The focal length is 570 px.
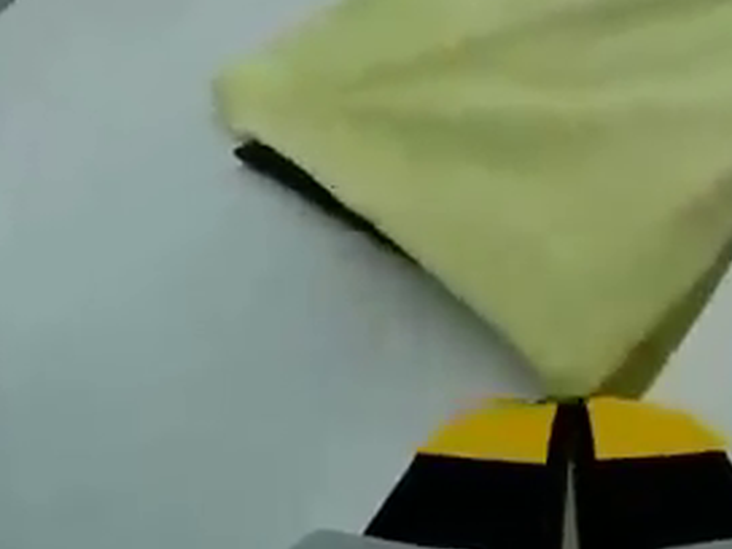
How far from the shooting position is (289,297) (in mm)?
176

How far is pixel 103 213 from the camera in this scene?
244mm

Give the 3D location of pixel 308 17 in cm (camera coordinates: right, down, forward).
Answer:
(-3.6, -12.8, 27.4)

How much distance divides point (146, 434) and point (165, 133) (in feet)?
0.486

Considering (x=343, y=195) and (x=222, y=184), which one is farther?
(x=222, y=184)

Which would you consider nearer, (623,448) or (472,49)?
(623,448)

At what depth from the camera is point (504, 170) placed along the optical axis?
162mm

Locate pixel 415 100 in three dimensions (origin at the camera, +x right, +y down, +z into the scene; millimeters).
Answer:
(16, -60, 192)

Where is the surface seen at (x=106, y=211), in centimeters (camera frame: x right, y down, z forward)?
(-12.2, -2.1, 24.5)

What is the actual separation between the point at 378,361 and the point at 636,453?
0.078 m

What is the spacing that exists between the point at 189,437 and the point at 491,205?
11.4cm

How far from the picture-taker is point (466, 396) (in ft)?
0.446

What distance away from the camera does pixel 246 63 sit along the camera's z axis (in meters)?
0.259

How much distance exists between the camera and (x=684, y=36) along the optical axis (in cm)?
16.4

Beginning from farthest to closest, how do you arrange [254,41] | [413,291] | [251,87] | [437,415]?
[254,41] → [251,87] → [413,291] → [437,415]

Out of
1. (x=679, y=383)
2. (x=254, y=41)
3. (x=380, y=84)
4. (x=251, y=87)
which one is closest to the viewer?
(x=679, y=383)

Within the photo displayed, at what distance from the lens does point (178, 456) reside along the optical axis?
6.31 inches

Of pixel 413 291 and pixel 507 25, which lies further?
pixel 507 25

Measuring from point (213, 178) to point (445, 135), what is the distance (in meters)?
0.099

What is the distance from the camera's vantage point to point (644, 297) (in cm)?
12.8

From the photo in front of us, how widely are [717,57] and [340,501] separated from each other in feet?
0.590

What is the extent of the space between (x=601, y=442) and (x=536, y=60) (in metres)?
0.140

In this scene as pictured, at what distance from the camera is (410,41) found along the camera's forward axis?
0.213 meters
